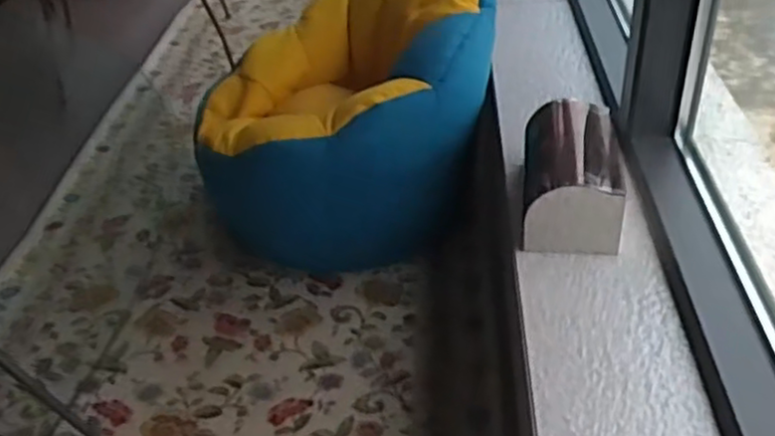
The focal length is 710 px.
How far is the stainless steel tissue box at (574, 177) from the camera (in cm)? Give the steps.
Opposite edges: (575, 99), (570, 253)
Actual size ≈ 21.8 cm
Size in the image = √((575 − 570)² + (253 − 99)²) = 154 px
Depth = focal length × actual size / size in the image = 710 × 21.8 / 154 = 100.5 cm
